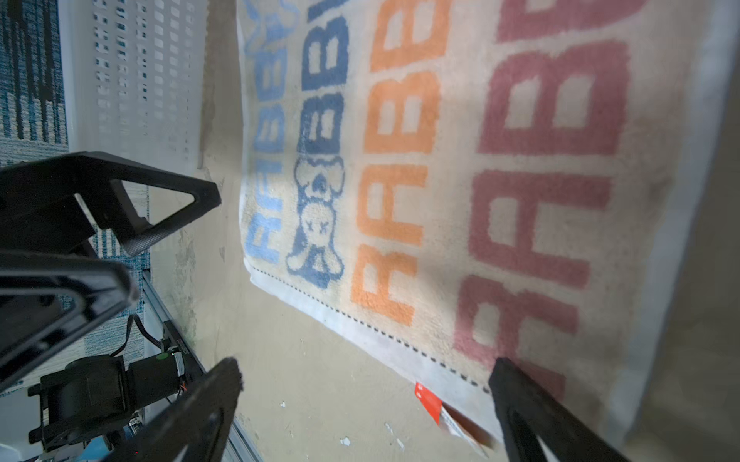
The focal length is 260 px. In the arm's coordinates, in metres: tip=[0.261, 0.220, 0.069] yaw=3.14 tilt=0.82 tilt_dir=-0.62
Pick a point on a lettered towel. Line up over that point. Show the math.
Lettered towel: pixel (479, 146)
Going straight down, the gripper lands at: (431, 328)
Offset right in the image ≈ 0.026 m
Offset up in the image ≈ 0.082 m
Image right, in the arm's axes = (cos(yaw), sin(yaw)) = (cos(3.14), sin(3.14)) = (-1.000, 0.002)
Image up, in the arm's axes = (-sin(yaw), cos(yaw)) = (-0.002, -1.000)
Move = offset right × image right + offset up × image up = 0.026 × (-1.000, 0.002) + 0.082 × (-0.002, -1.000) = (-0.026, -0.082) m
Target = tip + move = (0.261, 0.220) + (-0.026, -0.082) = (0.235, 0.138) m
Distance to move = √((-0.026)² + (-0.082)²) = 0.086 m
Already lined up (within 0.02 m)? 0.086 ≥ 0.02, so no
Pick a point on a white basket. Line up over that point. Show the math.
White basket: pixel (132, 44)
Going straight down, the gripper lands at: (431, 328)
Offset right in the image ≈ -0.257 m
Offset up in the image ≈ 0.205 m
Image right, in the arm's axes = (cos(yaw), sin(yaw)) = (cos(3.14), sin(3.14)) = (-1.000, 0.002)
Image up, in the arm's axes = (-sin(yaw), cos(yaw)) = (-0.002, -1.000)
Move = offset right × image right + offset up × image up = -0.257 × (-1.000, 0.002) + 0.205 × (-0.002, -1.000) = (0.257, -0.206) m
Target = tip + move = (0.261, 0.220) + (0.257, -0.206) = (0.518, 0.014) m
Distance to move = √(0.257² + (-0.206)²) = 0.329 m
Already lined up (within 0.02 m)? 0.329 ≥ 0.02, so no
